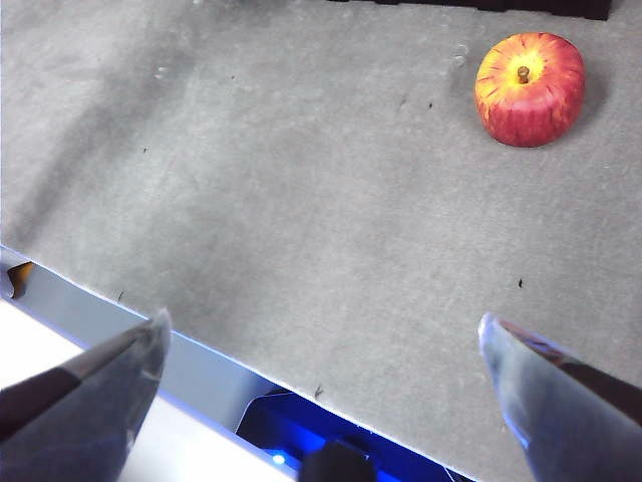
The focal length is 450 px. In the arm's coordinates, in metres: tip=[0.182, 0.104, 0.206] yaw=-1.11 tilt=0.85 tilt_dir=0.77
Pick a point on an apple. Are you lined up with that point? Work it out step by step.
Apple: at (529, 88)
Where the gripper would land if lowered straight down: (420, 394)
Offset right in the picture ≈ 0.091 m
Offset up in the picture ≈ 0.176 m
Picture right, in the arm's axes = (cos(yaw), sin(yaw)) = (cos(-1.11), sin(-1.11)) = (0.445, -0.896)
Picture up, in the arm's axes = (-sin(yaw), cos(yaw)) = (0.896, 0.445)
Move = offset right * picture right + offset up * picture up = 0.091 * (0.445, -0.896) + 0.176 * (0.896, 0.445) = (0.198, -0.003) m
Target = tip + move = (0.182, 0.104) + (0.198, -0.003) = (0.380, 0.101) m
Distance to move = sqrt(0.198^2 + (-0.003)^2) = 0.198 m
Lined up (within 0.02 m)? 0.198 >= 0.02, so no
